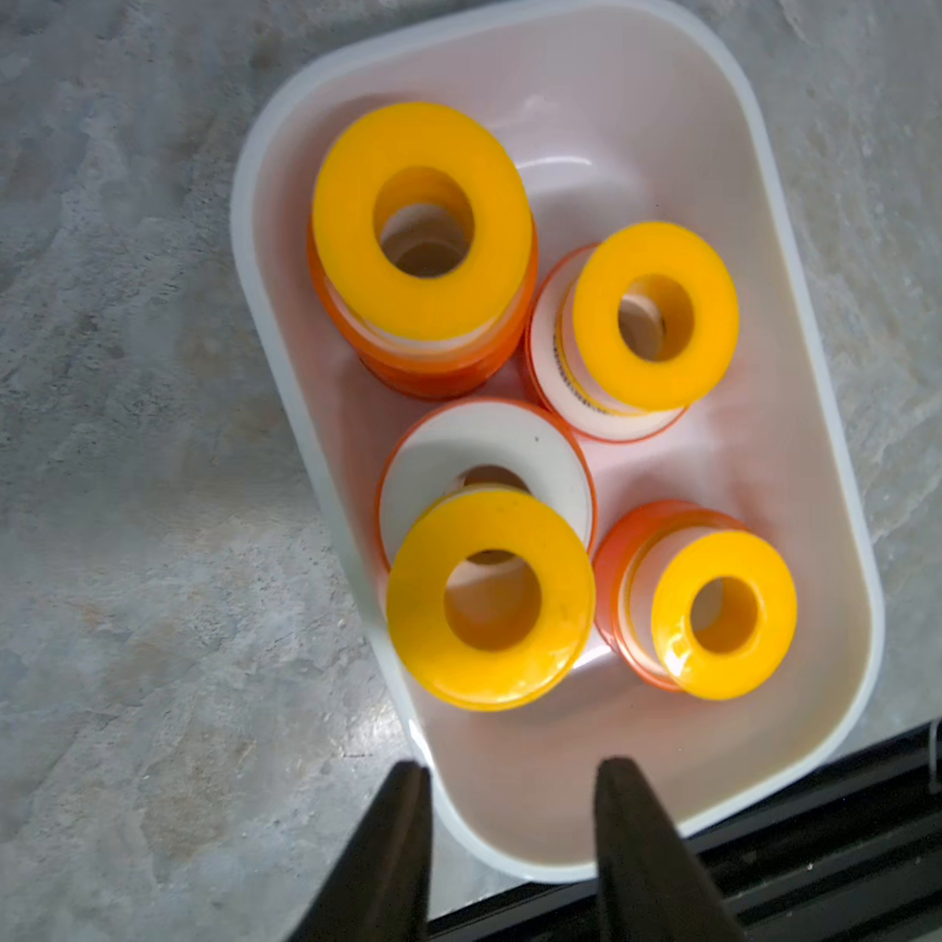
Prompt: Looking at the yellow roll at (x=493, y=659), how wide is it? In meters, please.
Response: roughly 0.057 m

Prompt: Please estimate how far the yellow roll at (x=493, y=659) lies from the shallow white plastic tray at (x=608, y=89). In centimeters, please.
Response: roughly 18.6 cm

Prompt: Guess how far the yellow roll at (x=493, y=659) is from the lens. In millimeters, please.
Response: roughly 145 mm

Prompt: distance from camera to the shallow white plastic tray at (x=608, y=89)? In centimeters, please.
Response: roughly 18.8 cm

